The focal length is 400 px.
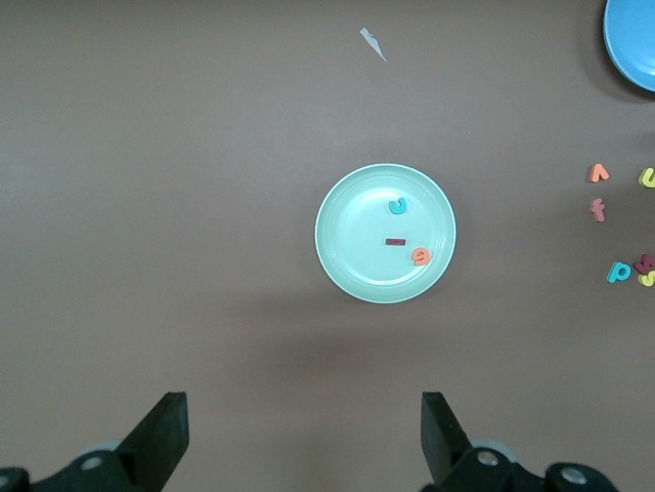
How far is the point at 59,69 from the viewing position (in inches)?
22.49

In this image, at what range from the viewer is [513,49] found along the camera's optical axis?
54.4 centimetres

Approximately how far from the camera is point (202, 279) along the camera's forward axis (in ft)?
1.969

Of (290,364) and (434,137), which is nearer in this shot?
(434,137)

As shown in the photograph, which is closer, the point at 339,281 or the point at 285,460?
the point at 339,281

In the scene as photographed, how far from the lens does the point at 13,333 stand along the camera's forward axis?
62.2 centimetres

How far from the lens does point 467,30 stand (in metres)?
0.543

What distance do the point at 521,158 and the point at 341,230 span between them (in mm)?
276

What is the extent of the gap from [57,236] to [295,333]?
1.287 ft

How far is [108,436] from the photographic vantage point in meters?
0.638

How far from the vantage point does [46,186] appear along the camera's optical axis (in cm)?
59.2

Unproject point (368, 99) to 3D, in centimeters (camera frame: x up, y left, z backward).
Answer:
(21.3, -5.4, -56.0)

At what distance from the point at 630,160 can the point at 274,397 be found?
24.67 inches

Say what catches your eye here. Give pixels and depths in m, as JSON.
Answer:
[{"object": "green plate", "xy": [353, 246], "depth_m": 0.579}]

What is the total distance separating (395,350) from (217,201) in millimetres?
347

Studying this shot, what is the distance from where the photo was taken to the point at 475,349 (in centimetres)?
59.6

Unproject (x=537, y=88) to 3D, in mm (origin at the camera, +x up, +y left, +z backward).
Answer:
(226, -289, -549)

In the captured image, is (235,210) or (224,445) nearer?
(235,210)
